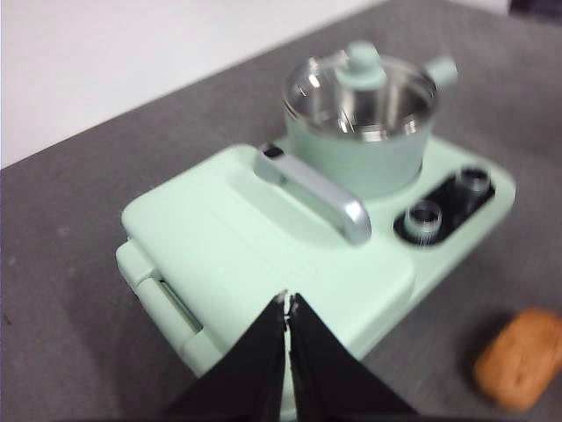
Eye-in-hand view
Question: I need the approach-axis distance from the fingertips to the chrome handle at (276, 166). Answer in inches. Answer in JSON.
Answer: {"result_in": 10.2}

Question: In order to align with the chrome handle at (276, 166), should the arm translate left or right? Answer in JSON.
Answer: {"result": "left"}

